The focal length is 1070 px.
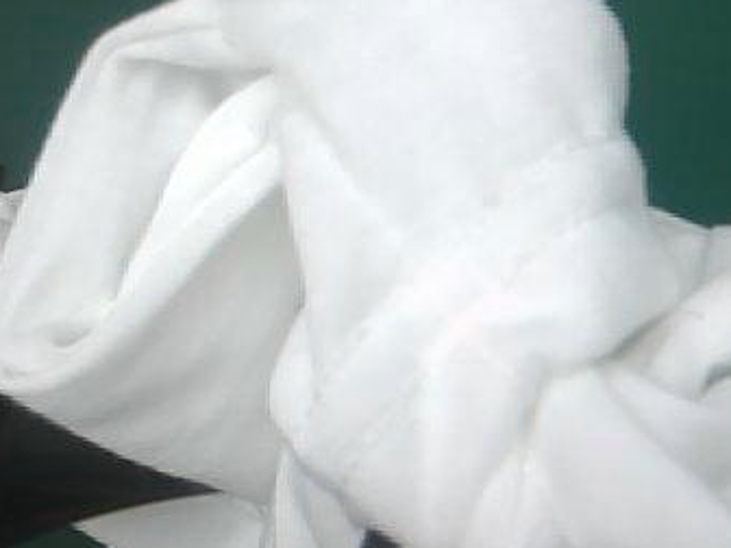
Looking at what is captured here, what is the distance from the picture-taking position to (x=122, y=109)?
0.519 feet

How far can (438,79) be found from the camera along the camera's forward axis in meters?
0.116

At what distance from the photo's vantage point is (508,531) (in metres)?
0.096

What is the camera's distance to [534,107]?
0.114 metres

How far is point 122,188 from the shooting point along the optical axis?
6.33 inches

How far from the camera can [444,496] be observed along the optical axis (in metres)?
0.099

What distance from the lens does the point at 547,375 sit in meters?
0.102

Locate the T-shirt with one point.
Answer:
(449, 277)

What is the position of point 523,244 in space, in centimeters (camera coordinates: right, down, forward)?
(1.6, -0.3, 10.8)

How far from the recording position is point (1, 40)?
1.447 feet

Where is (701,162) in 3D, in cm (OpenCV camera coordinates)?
(7.7, -2.6, 24.2)

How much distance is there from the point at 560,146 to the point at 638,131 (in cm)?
14.9
